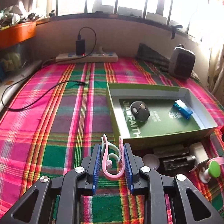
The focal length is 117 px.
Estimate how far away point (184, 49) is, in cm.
34.5
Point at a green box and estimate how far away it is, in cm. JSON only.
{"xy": [149, 91], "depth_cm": 27.5}
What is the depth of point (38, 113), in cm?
21.4
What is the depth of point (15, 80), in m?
0.32
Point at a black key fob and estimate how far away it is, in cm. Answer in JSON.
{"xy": [139, 111], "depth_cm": 21.2}
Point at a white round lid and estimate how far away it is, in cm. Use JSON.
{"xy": [151, 161], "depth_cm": 14.7}
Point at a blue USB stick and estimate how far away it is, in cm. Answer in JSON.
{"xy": [182, 109], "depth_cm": 24.7}
